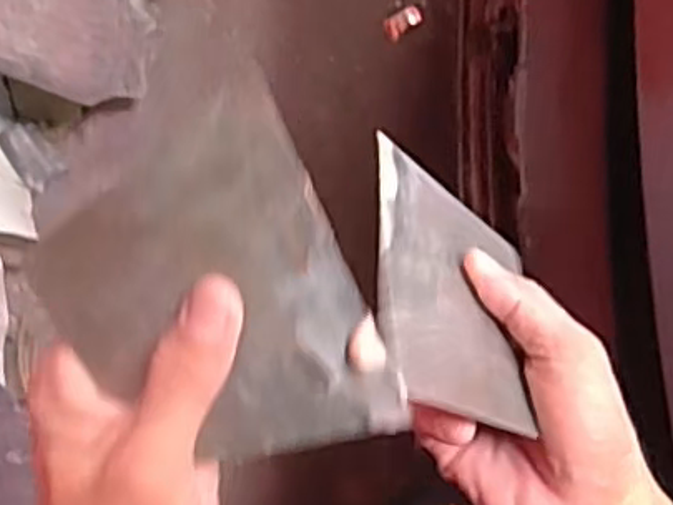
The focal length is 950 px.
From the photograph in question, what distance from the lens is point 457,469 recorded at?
44.6cm

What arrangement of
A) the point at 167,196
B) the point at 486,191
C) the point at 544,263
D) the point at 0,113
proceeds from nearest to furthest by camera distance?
the point at 167,196 → the point at 544,263 → the point at 486,191 → the point at 0,113

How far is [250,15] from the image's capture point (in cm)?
146.5

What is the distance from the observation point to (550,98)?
686mm

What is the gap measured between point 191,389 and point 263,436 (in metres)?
0.048

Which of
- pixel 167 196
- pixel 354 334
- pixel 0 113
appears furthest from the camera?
pixel 0 113

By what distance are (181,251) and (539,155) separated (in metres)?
0.434

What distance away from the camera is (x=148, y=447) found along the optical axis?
1.018 feet

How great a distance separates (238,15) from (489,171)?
706 millimetres

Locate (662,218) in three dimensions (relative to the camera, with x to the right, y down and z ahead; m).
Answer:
(0.200, -0.021, 0.585)

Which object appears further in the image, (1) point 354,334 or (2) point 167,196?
(1) point 354,334

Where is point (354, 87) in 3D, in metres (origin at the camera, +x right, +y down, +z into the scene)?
(0.028, -0.252, 1.442)

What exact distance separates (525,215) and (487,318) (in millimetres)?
274

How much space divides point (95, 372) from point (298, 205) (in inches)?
3.62

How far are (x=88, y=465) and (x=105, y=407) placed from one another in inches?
0.82

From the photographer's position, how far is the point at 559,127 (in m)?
0.684

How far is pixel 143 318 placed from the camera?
324mm

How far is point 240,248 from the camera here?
0.320 m

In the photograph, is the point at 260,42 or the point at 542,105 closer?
the point at 542,105

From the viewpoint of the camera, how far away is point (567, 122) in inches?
26.68

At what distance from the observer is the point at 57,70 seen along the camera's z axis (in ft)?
4.198

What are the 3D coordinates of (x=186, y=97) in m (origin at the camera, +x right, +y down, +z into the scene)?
(-0.231, -0.240, 1.453)

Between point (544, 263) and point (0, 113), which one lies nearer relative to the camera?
point (544, 263)
